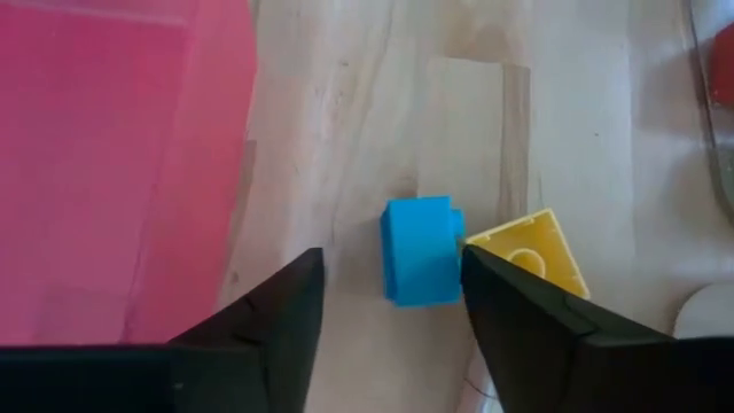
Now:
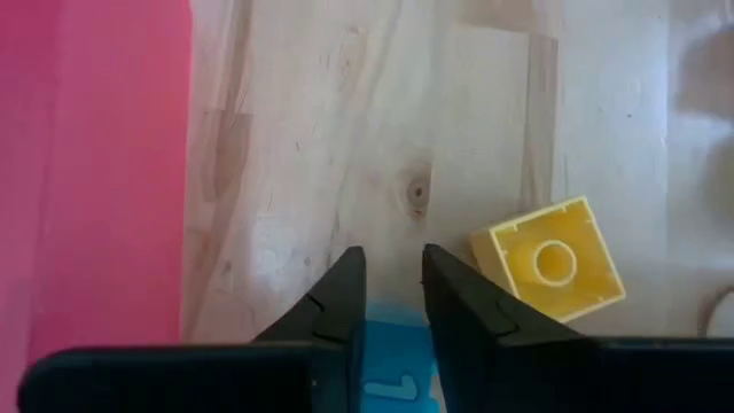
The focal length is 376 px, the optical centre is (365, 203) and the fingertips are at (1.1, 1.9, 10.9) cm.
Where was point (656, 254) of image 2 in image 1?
[624, 259]
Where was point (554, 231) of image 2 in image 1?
[523, 240]
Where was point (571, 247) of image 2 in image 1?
[540, 254]
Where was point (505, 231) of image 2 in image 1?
[479, 240]
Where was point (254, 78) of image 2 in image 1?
[254, 109]
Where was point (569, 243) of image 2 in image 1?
[537, 251]
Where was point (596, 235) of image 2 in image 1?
[562, 243]
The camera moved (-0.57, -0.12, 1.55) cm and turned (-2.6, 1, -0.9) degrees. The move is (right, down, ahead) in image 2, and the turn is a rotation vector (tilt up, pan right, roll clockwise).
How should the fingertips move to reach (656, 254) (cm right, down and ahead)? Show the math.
In image 1: (624, 259)
Lens distortion: small
Corrected for the turn = (624, 259) rotated by (2.6, -1, 0.9) degrees = (612, 245)
Shift in x = 612 - 656 = -44 px
Pixels from centre = 612 - 365 = 247 px
Depth = (focal length * move right - pixels from centre * move ahead) / shift = (376 * (-0.57) - 247 * 1.55) / (-44) = (-214.32 - 382.85) / (-44) = -597.17 / (-44) = 13.6 cm
Right of the camera ≈ 10.7 cm
Down from the camera ≈ 1.9 cm
Offset = (right, down, depth) - fingertips = (10.7, 1.9, 13.6) - (1.1, 1.9, 10.9) = (9.6, 0.0, 2.7) cm
Between the fingers? no
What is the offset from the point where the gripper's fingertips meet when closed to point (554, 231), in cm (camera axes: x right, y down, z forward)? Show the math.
In image 1: (523, 240)
Lens distortion: small
Corrected for the turn = (523, 240) rotated by (2.6, -1, 0.9) degrees = (514, 225)
Shift in x = 514 - 554 = -40 px
Pixels from centre = 514 - 365 = 149 px
Depth = (focal length * move right - pixels from centre * move ahead) / shift = (376 * (-0.57) - 149 * 1.55) / (-40) = (-214.32 - 230.95) / (-40) = -445.27 / (-40) = 11.1 cm
Right of the camera = (x - centre x) * depth / focal length = (554 - 365) * 11.1 / 376 = 5.6 cm
Down from the camera = (y - centre y) * depth / focal length = (231 - 203) * 11.1 / 376 = 0.8 cm
Offset = (right, down, depth) - fingertips = (5.6, 0.8, 11.1) - (1.1, 1.9, 10.9) = (4.5, -1.1, 0.2) cm
Between the fingers? maybe
